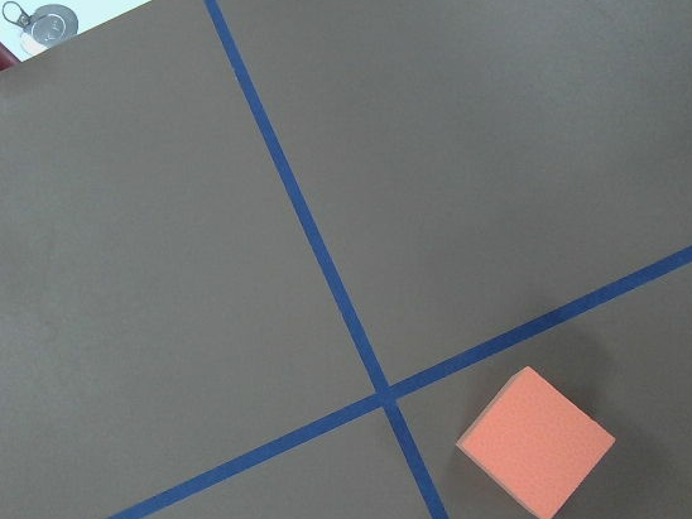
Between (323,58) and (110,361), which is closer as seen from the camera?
(110,361)

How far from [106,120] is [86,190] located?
0.064 meters

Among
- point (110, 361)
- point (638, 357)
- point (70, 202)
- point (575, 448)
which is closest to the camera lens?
point (575, 448)

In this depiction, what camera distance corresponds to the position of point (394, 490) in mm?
389

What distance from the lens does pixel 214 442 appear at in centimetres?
41.3

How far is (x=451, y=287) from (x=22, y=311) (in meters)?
0.334

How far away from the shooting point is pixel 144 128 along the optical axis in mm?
491

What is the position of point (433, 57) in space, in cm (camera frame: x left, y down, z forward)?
(-7.1, -16.4, 47.7)

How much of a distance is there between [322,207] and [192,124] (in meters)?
0.135

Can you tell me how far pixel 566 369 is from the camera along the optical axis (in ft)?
1.301

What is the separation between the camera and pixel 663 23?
46.1cm

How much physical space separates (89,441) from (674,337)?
417 mm

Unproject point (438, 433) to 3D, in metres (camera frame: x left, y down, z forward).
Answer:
(-0.063, 0.118, 0.396)

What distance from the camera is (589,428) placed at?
0.333 m

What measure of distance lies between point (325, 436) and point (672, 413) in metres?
0.229

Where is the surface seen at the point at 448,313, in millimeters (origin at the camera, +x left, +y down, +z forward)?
(-73, 39, 417)

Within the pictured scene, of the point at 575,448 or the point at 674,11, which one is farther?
the point at 674,11

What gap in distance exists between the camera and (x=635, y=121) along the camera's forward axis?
441 mm

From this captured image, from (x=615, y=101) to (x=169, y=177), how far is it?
13.89 inches

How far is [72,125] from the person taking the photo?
501mm

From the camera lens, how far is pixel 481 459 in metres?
0.336

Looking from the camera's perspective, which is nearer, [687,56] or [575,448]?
[575,448]

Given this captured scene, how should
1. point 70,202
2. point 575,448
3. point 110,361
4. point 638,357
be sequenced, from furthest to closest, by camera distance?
point 70,202, point 110,361, point 638,357, point 575,448
